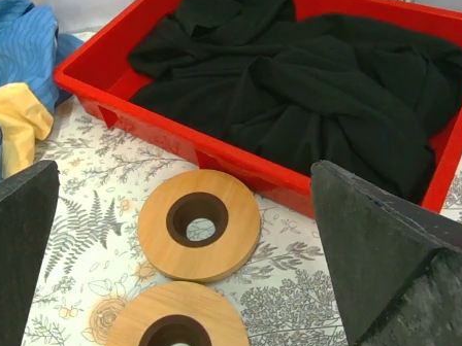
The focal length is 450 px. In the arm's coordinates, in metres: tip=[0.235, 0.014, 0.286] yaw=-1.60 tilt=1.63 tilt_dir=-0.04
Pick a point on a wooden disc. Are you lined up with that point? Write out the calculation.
Wooden disc: at (204, 194)
Where the gripper would land if lowered vertically: below the picture
Error right in the picture ≈ -0.029 m
Error up in the picture ≈ 0.163 m
Picture right, in the arm's axes = (cos(yaw), sin(yaw)) = (cos(-1.60), sin(-1.60)) = (-0.029, -1.000)
Picture up, in the arm's axes = (-sin(yaw), cos(yaw)) = (1.000, -0.029)
Move = error right × picture right + error up × picture up = -0.029 × (-0.029, -1.000) + 0.163 × (1.000, -0.029) = (0.164, 0.024) m
New position = tip + move = (0.235, 0.014) + (0.164, 0.024) = (0.399, 0.038) m
Length of the move = √(0.164² + 0.024²) = 0.166 m
Lined up (within 0.02 m)? 0.166 ≥ 0.02, so no
